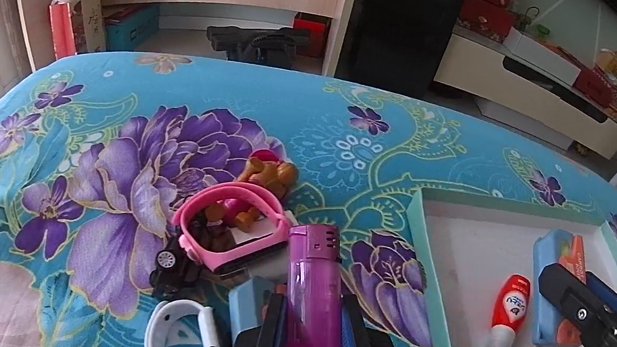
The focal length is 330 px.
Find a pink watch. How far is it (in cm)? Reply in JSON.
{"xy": [222, 263], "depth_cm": 16.7}
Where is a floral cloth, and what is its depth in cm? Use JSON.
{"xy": [65, 292], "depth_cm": 16.8}
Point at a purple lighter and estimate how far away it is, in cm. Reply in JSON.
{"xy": [313, 304], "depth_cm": 10.9}
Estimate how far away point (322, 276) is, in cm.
11.4
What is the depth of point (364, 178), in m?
0.277
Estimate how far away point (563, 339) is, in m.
0.122
